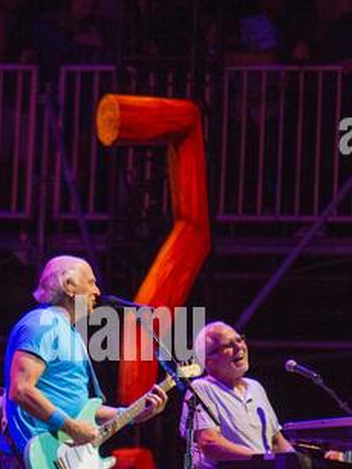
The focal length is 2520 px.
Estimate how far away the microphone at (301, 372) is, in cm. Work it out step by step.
Edge pixels: (285, 363), (323, 382)
True size across the view ≈ 19.9 cm
Apparent size = √((323 - 285)² + (382 - 363)²) = 42 px
Depth = focal length · true size / apparent size = 2520 · 19.9 / 42 = 1194.0 cm
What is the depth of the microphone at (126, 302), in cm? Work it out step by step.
Edge pixels: (101, 297), (152, 308)
True size across the view ≈ 21.7 cm
Apparent size = √((152 - 101)² + (308 - 297)²) = 52 px
Depth = focal length · true size / apparent size = 2520 · 21.7 / 52 = 1051.6 cm
